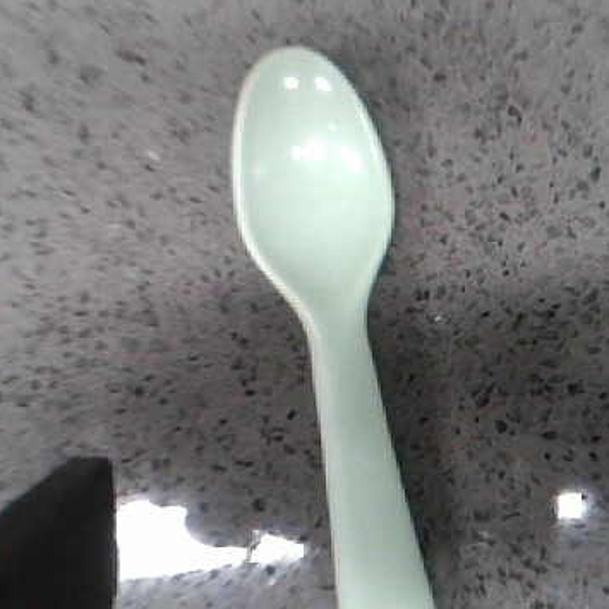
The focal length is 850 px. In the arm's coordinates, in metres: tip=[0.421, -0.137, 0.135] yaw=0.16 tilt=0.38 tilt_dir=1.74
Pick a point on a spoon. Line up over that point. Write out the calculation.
Spoon: pixel (311, 170)
Where the gripper would land: (374, 438)
Offset right in the image ~ -0.013 m
Offset up in the image ~ 0.054 m
Image right, in the arm's axes = (cos(yaw), sin(yaw)) = (cos(0.16), sin(0.16)) = (0.987, 0.159)
Image up, in the arm's axes = (-sin(yaw), cos(yaw)) = (-0.159, 0.987)
Move = offset right * image right + offset up * image up = -0.013 * (0.987, 0.159) + 0.054 * (-0.159, 0.987) = (-0.021, 0.051) m
Goal = tip + move = (0.421, -0.137) + (-0.021, 0.051) = (0.400, -0.086) m
Distance to move = sqrt((-0.021)**2 + 0.051**2) = 0.055 m
Already lined up (within 0.02 m)? 0.055 >= 0.02, so no
